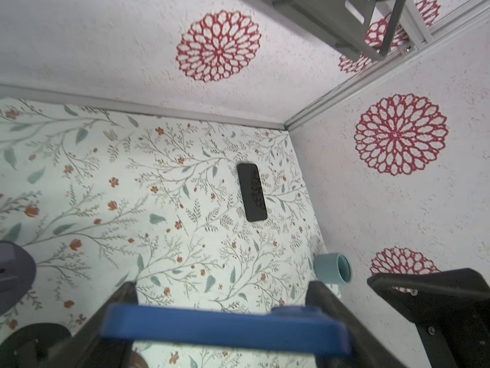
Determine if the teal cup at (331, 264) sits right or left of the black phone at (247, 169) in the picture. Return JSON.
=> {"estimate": "right"}
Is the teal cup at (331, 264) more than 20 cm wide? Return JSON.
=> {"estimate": false}
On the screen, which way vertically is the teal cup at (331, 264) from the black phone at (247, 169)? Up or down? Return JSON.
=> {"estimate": "down"}
